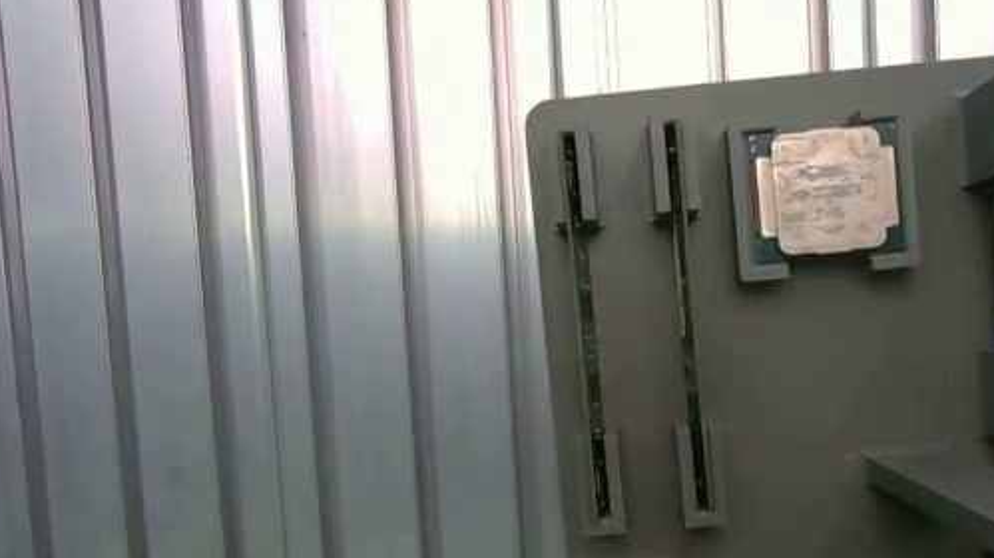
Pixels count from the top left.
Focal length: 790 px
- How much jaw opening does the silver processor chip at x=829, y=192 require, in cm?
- 4.8 centimeters
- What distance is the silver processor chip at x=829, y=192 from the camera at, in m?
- 0.276 meters
